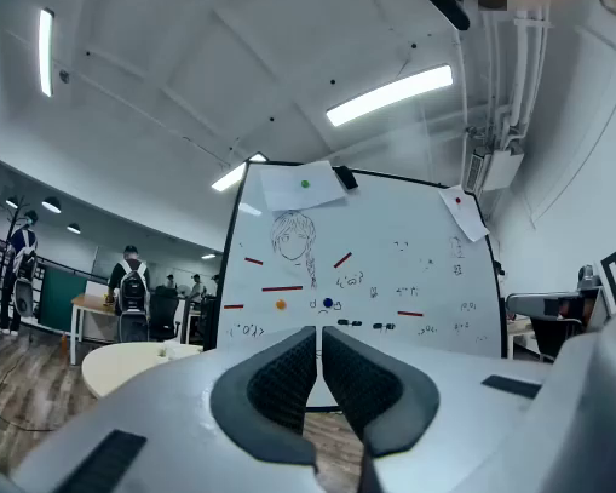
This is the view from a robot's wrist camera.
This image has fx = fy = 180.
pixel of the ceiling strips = (390, 97)
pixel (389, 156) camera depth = 9 ft
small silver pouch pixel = small silver pouch not visible
